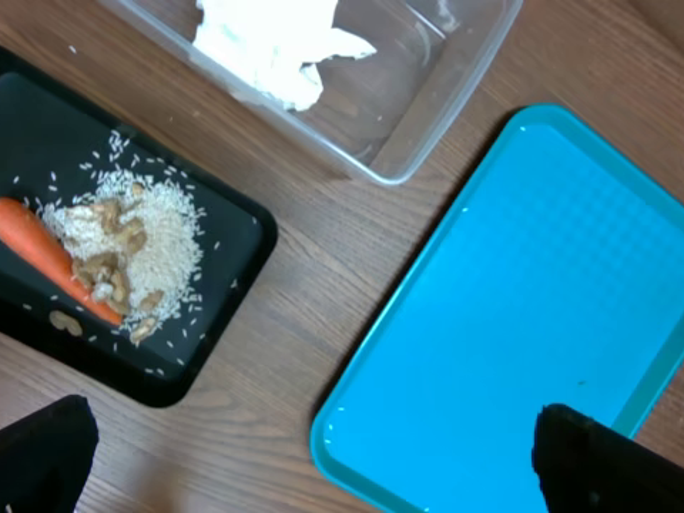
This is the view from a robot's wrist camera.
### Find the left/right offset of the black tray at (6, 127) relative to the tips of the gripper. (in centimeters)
About 25.2 cm to the left, I think.

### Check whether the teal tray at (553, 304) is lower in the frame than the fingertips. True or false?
False.

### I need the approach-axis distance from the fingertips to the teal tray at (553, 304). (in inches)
Around 12.9 in forward.

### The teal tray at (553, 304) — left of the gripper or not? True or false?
false

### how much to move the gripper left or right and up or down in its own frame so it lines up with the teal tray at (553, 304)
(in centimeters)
It's 23.8 cm to the right and 17.4 cm down in the gripper's frame.

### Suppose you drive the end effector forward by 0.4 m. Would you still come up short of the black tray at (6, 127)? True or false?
false

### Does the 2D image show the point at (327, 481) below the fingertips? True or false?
True.

